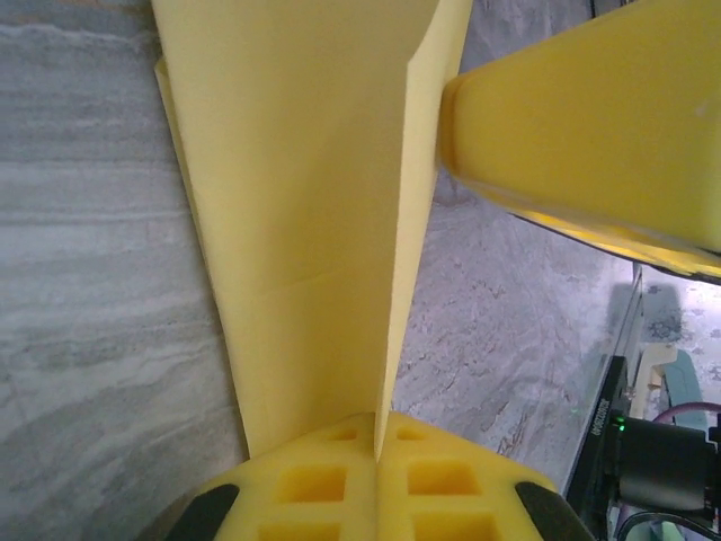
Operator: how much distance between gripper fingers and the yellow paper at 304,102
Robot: roughly 67 mm
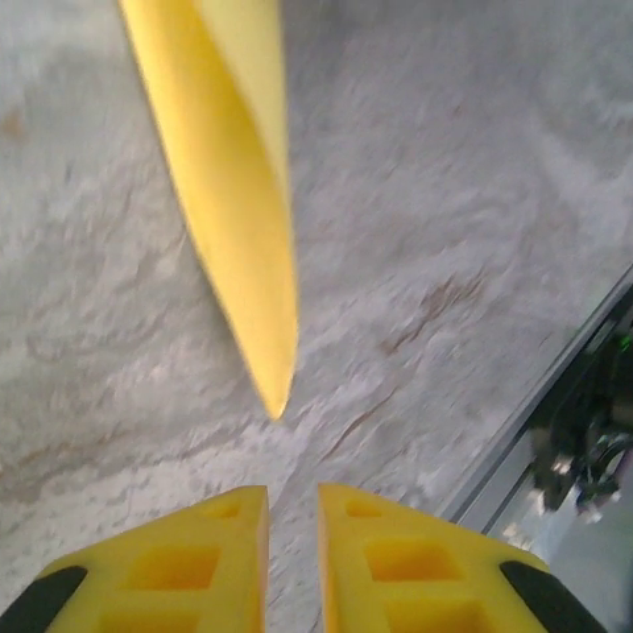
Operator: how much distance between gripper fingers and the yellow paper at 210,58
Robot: roughly 91 mm
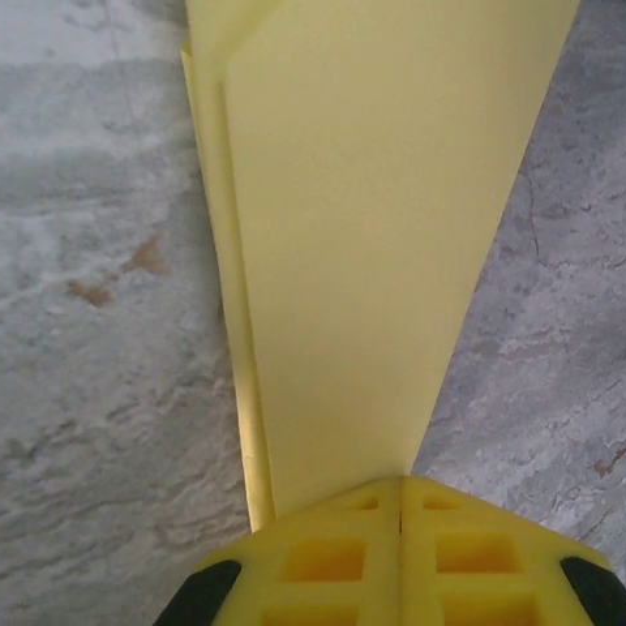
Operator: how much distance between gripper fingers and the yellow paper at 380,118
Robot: roughly 66 mm
